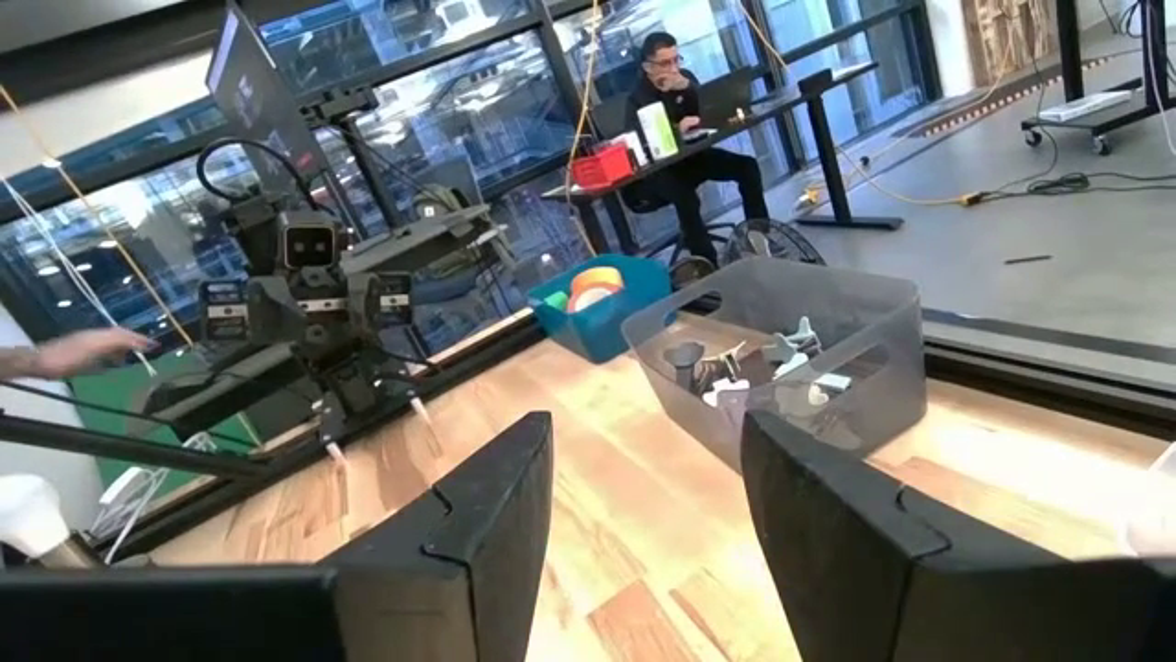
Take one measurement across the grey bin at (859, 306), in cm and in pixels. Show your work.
Actual size ≈ 19.2 cm
Edge pixels: (647, 375), (920, 343)
Size in the image = √((920 − 647)² + (375 − 343)²) = 275 px
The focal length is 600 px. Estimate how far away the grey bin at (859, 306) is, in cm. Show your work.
Distance from the camera = focal length × actual size ÷ size in the image = 600 × 19.2 ÷ 275 = 41.9 cm
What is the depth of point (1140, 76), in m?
3.033
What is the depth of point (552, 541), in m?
0.403
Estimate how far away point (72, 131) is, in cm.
290.5
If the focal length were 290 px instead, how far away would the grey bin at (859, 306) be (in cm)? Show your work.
Distance from the camera = focal length × actual size ÷ size in the image = 290 × 19.2 ÷ 275 = 20.2 cm
